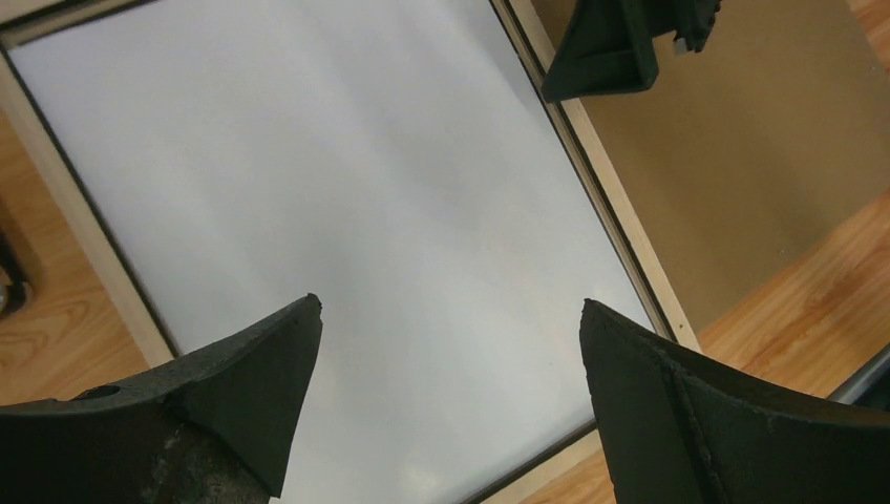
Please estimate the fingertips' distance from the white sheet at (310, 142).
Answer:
217 mm
